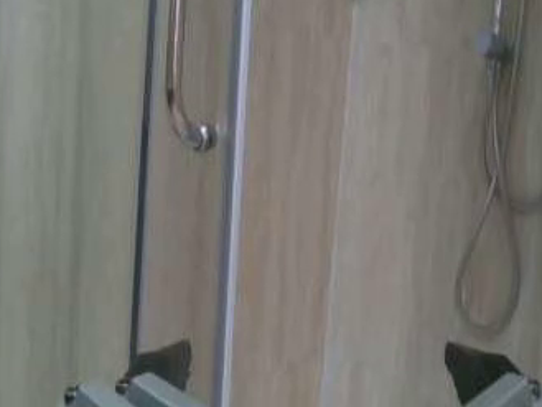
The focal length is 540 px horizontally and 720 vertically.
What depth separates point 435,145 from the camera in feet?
3.57

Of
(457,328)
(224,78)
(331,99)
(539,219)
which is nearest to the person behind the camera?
(224,78)

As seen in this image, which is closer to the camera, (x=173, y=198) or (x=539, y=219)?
(x=173, y=198)

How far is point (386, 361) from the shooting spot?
1164 mm

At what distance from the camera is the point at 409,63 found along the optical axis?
1127 millimetres

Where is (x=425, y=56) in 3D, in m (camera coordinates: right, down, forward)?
(0.325, -0.230, 1.100)

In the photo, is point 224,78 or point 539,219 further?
point 539,219

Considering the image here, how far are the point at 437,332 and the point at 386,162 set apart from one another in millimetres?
290

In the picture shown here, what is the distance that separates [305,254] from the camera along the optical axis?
1.19 m

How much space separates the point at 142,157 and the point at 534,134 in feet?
2.59

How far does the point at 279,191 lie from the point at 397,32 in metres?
0.37

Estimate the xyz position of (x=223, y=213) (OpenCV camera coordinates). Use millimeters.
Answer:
(-38, 6, 425)

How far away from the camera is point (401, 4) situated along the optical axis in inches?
44.80

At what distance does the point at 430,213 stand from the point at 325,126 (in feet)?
0.89

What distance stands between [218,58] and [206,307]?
14.8cm

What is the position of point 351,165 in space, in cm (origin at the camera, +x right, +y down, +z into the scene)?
(18.6, -6.5, 122.2)

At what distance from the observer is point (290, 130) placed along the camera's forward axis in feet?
3.66

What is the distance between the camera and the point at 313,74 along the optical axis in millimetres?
1144

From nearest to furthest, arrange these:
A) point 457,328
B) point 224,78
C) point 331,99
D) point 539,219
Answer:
point 224,78
point 539,219
point 457,328
point 331,99

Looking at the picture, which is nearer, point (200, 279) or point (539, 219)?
point (200, 279)

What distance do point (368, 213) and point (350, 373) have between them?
10.96 inches

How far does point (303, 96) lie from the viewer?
1127 mm

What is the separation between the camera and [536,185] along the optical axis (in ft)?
3.15
